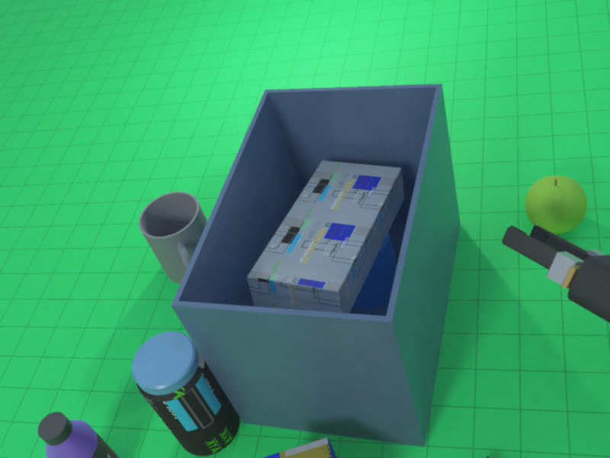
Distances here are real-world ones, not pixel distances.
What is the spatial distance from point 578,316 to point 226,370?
384mm

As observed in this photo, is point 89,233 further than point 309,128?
Yes

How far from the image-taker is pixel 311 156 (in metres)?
0.907

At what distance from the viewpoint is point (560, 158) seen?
0.973 meters

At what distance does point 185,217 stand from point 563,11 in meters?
0.675

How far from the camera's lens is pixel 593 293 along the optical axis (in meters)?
0.663

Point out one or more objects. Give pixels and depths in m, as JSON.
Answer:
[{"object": "jar", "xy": [184, 393], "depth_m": 0.717}, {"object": "mug", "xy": [168, 222], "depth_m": 0.997}, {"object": "bottle", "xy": [72, 438], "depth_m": 0.742}, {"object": "box", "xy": [329, 239], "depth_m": 0.768}]

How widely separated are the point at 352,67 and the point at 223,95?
219 millimetres

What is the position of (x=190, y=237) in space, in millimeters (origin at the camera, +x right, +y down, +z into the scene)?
(-142, 11, 928)

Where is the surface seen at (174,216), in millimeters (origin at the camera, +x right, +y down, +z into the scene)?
(-172, -17, 995)

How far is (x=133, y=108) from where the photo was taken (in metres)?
1.283

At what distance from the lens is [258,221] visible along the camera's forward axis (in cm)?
83.2

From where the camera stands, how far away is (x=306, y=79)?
1.221 metres

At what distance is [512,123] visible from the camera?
1.038 m

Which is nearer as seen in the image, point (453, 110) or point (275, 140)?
point (275, 140)

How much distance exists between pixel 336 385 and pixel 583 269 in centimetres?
24.7

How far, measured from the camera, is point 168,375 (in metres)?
0.711

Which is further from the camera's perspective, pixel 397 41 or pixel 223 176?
pixel 397 41
